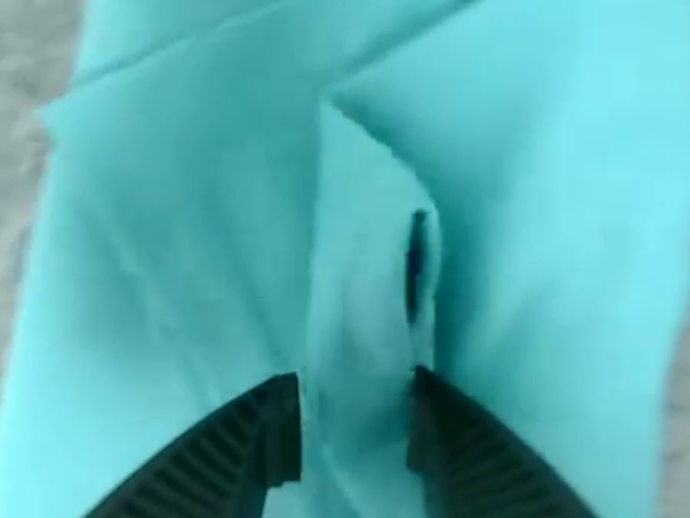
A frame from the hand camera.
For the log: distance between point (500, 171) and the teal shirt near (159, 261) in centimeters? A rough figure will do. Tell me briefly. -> Best guess: 7 cm.
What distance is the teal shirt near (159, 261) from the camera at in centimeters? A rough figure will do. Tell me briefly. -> Roughly 14 cm from the viewpoint.
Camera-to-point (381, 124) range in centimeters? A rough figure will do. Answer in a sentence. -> The camera is 13 cm from point (381, 124).
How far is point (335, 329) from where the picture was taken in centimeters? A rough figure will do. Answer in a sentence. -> It's 13 cm away.
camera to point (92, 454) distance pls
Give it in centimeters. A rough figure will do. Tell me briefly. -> About 15 cm.
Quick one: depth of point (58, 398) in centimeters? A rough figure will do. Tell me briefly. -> Looks like 15 cm.
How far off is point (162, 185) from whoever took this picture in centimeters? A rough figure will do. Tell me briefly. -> Approximately 14 cm.
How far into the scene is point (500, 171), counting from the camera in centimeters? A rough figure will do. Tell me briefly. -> Looks like 13 cm.
